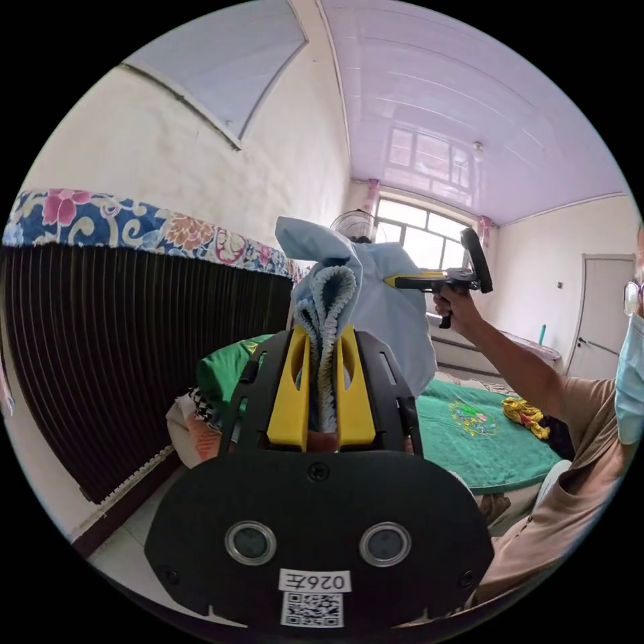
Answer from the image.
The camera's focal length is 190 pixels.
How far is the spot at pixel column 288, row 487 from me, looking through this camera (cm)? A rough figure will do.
4 centimeters.
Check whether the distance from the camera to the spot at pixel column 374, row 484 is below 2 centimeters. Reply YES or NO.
NO.
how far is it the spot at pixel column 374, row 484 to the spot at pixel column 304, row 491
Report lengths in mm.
20 millimeters.
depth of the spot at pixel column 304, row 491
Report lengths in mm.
41 millimeters.
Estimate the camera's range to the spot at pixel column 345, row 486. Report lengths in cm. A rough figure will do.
4 centimeters.
